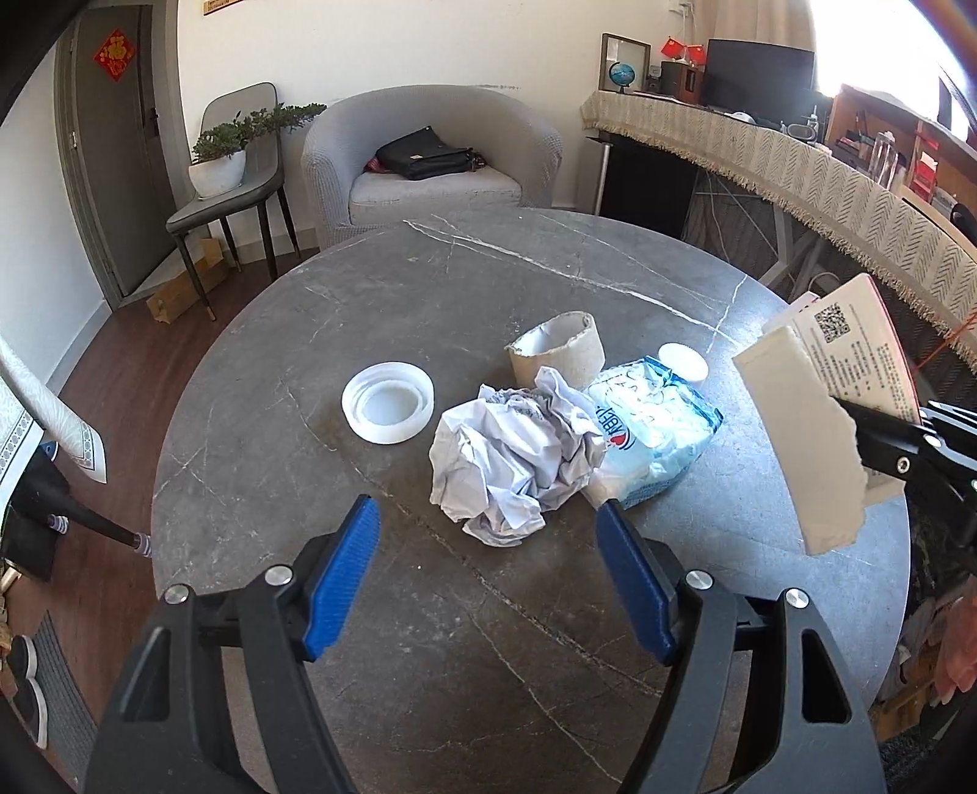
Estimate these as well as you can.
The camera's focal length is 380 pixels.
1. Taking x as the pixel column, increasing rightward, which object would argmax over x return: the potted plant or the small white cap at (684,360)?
the small white cap
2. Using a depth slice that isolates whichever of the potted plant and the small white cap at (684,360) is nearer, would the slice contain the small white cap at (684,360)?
yes
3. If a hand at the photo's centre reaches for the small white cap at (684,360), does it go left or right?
right
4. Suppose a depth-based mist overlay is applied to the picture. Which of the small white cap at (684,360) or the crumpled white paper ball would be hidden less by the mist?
the crumpled white paper ball
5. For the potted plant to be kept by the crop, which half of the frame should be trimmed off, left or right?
right
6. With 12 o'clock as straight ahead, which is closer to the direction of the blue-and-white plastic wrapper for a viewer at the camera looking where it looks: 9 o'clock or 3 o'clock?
3 o'clock
